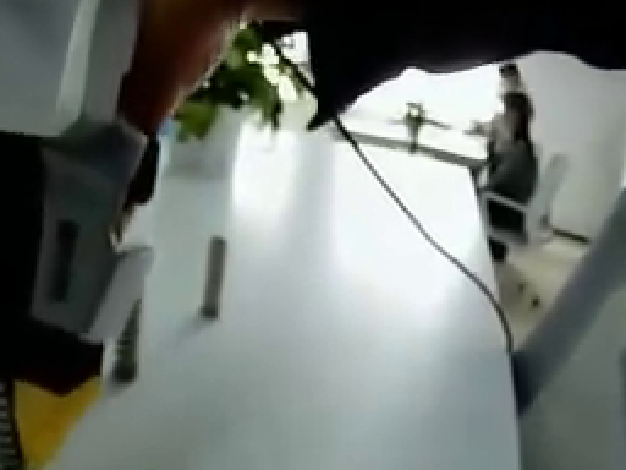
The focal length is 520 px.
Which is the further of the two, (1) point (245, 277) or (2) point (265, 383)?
(1) point (245, 277)

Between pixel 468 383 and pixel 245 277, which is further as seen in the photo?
pixel 245 277

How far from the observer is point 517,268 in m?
3.91

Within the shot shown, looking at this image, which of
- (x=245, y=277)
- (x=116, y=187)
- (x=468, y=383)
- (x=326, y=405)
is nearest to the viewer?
(x=116, y=187)

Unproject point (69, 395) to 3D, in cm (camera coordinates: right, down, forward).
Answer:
(-7.8, 5.2, 14.9)

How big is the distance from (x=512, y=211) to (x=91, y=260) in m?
3.43

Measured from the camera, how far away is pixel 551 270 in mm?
4066

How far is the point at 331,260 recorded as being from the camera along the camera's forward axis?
55.3cm

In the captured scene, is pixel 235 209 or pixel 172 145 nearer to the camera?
pixel 235 209

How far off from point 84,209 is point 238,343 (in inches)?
8.54

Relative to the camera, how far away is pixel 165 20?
14.1 centimetres

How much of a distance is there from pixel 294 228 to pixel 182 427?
0.43 m

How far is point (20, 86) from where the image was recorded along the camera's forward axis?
0.302 feet

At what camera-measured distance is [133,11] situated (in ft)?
0.41

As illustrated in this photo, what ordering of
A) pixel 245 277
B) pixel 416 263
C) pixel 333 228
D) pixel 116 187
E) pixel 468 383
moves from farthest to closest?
pixel 333 228
pixel 416 263
pixel 245 277
pixel 468 383
pixel 116 187

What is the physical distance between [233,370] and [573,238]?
17.782ft

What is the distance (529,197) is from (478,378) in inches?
126.40

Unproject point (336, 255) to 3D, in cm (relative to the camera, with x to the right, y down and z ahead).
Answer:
(2.6, 2.2, 57.2)

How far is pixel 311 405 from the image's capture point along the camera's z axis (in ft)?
0.93

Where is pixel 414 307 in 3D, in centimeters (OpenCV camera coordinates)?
(9.5, 6.4, 46.8)

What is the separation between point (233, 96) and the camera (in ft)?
2.96

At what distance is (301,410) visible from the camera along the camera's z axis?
27.8cm

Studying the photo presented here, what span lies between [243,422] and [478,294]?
14.01 inches
